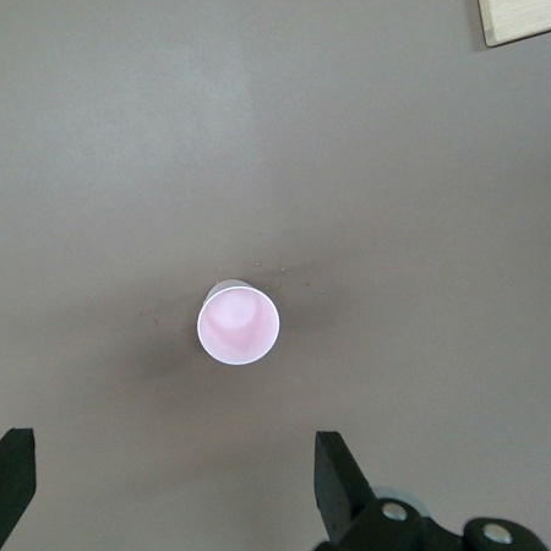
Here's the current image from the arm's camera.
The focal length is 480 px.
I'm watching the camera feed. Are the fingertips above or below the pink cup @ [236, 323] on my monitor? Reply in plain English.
In the photo, the fingertips are below the pink cup @ [236, 323].

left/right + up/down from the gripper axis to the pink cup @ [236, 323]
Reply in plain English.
Shift 0.042 meters right and 0.037 meters down.

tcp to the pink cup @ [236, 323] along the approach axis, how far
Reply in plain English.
Approximately 0.357 meters.

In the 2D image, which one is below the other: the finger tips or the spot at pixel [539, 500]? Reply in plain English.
The spot at pixel [539, 500] appears below the finger tips in the 2D image.

